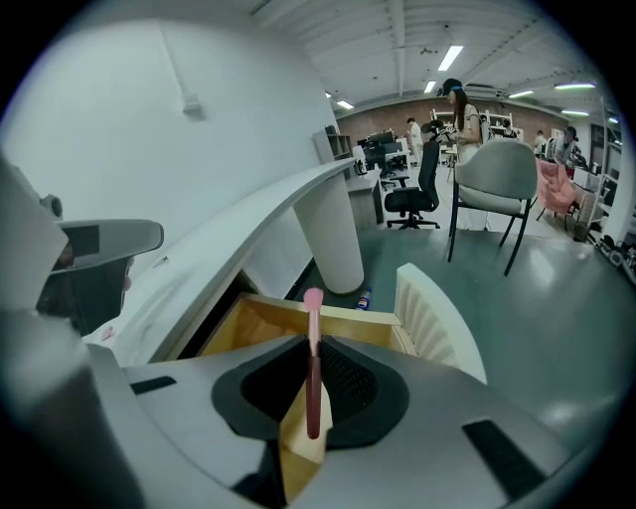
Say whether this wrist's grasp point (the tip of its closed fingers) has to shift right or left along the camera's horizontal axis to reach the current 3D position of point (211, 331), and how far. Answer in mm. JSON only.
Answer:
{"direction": "left", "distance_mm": 186}

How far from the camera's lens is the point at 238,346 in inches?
9.73

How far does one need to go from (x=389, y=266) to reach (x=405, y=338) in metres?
0.992

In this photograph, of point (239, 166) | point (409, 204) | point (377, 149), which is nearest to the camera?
point (239, 166)

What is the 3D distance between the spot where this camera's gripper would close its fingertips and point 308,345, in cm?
1.2

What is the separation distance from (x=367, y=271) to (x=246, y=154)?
108.0 centimetres

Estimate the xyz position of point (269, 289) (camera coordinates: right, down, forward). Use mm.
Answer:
(-285, 188, 899)

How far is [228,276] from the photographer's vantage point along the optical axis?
0.428 feet

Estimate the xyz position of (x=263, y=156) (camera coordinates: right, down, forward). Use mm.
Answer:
(-329, -650, 818)

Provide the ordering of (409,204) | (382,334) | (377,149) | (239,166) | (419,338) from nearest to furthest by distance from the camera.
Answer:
(419,338), (382,334), (239,166), (409,204), (377,149)

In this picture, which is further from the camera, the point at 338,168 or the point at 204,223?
the point at 204,223

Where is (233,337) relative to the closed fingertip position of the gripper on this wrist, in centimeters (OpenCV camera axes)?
(-14.6, 9.1, 13.3)

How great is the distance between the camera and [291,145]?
1.012 m

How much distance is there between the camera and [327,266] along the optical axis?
842mm

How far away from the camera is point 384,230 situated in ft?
4.663

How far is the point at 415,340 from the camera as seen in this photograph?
11.7 centimetres

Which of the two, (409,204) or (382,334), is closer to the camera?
(382,334)

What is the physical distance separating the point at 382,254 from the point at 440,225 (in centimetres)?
107.1

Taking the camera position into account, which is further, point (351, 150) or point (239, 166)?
point (351, 150)

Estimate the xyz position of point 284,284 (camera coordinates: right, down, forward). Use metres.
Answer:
(-0.213, 0.173, 1.007)

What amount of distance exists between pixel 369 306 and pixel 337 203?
597 millimetres

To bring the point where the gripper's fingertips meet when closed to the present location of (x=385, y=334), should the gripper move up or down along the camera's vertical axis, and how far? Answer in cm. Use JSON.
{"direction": "down", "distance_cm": 4.1}

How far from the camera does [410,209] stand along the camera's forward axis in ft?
4.466

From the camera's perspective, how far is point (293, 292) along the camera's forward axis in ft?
3.515

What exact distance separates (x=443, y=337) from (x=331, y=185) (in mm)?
607

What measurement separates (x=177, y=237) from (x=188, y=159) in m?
0.350

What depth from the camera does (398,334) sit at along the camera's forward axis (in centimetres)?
14.0
